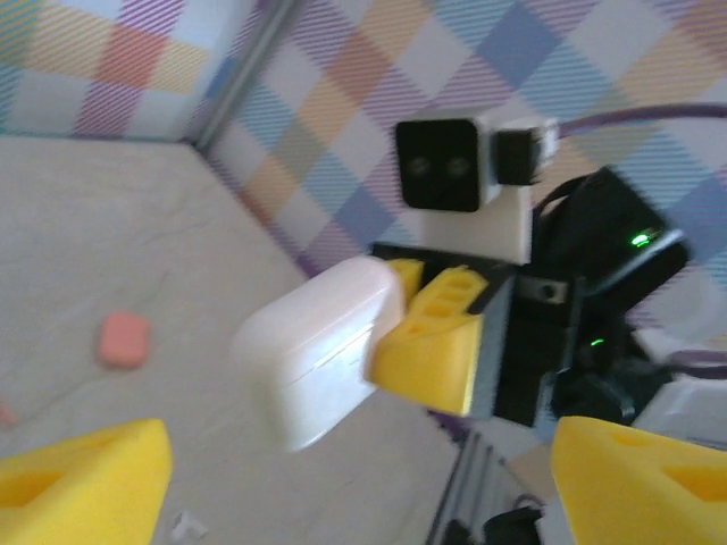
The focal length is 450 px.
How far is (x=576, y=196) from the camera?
0.807 feet

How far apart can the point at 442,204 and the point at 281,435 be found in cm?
12.3

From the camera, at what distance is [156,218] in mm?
616

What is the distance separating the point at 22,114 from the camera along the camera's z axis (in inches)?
22.06

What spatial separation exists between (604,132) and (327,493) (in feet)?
1.925

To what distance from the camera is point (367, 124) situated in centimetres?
74.5

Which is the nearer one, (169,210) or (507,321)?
(507,321)

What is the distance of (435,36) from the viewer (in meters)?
0.672

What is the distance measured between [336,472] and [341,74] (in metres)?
0.609

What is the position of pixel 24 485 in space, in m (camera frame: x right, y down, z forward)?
(-0.051, 0.032, 0.067)

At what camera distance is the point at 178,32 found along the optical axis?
0.646 meters

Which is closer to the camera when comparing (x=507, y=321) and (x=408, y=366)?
(x=408, y=366)

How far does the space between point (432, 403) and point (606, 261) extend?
148 millimetres

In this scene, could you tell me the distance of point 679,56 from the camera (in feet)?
1.843

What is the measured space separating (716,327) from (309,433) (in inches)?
27.71

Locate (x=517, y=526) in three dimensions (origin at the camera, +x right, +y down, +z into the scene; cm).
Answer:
(16.0, 25.2, 44.1)

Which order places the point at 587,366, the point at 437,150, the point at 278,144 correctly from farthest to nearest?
the point at 278,144 → the point at 587,366 → the point at 437,150

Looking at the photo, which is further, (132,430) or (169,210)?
(169,210)

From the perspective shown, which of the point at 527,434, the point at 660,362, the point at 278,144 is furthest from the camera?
the point at 278,144

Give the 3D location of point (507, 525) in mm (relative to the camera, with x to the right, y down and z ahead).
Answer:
(152, 255, 448)

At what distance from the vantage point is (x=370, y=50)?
2.345ft

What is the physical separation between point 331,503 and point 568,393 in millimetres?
324

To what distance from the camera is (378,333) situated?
136mm
